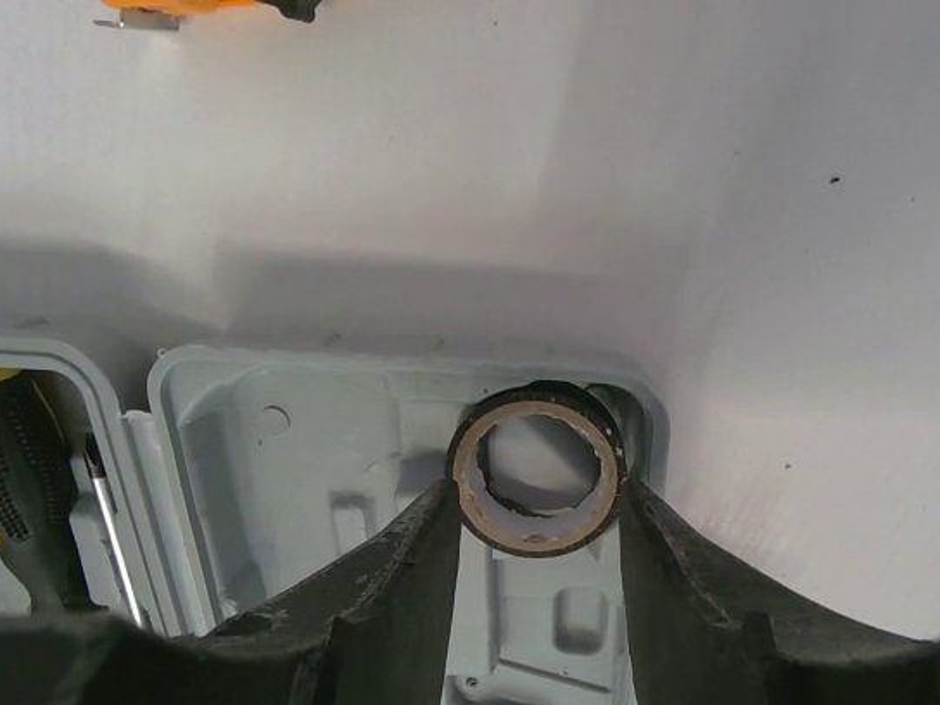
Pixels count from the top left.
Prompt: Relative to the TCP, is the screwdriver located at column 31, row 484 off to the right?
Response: Nope

